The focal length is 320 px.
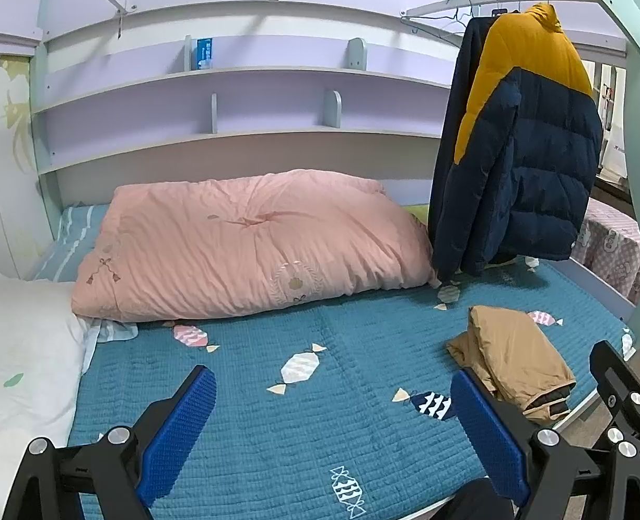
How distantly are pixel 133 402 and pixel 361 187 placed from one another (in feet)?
3.108

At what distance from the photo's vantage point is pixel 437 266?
83.3cm

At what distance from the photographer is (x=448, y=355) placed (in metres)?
0.706

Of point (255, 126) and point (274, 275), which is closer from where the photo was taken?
point (274, 275)

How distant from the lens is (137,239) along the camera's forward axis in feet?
2.469

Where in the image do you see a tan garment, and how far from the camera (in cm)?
[516, 358], 57.1 cm

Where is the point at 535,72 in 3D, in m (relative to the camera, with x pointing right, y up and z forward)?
(0.591, 0.548, 0.630)

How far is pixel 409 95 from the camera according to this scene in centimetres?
127.6

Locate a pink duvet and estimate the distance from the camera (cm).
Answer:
(250, 243), 79.6 cm

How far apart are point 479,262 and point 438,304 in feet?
0.605

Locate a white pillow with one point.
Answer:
[3,384]

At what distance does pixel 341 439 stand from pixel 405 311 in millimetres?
428

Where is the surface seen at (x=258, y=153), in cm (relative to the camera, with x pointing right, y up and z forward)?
(-24.3, 42.1, 120.1)

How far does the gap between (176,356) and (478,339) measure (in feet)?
2.245

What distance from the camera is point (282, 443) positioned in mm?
506

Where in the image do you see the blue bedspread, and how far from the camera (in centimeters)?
[281,441], 51.0 centimeters

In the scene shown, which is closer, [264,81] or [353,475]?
[353,475]

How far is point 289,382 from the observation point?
63.4 cm

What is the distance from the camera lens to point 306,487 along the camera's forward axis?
0.433 m

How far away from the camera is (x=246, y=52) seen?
3.333 ft

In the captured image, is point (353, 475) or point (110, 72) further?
point (110, 72)
